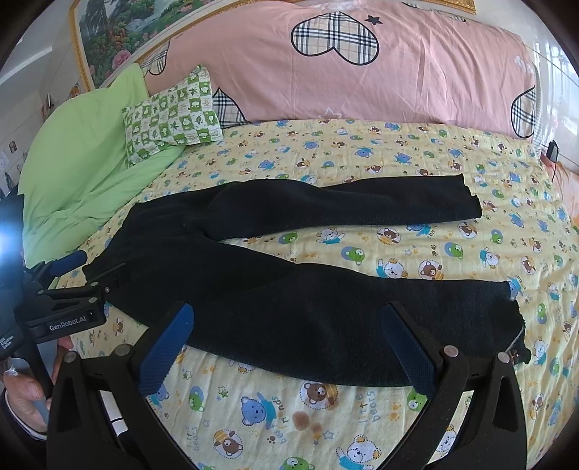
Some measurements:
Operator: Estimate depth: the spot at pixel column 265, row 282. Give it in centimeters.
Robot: Roughly 23.7 cm.
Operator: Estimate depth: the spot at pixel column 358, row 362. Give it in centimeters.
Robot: Roughly 15.2 cm.
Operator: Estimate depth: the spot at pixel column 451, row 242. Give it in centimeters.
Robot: Roughly 22.1 cm.
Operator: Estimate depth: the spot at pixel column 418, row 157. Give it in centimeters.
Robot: Roughly 33.8 cm.
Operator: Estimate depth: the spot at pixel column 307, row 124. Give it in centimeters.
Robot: Roughly 48.6 cm.
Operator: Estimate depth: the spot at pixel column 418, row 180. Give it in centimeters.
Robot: Roughly 28.6 cm.
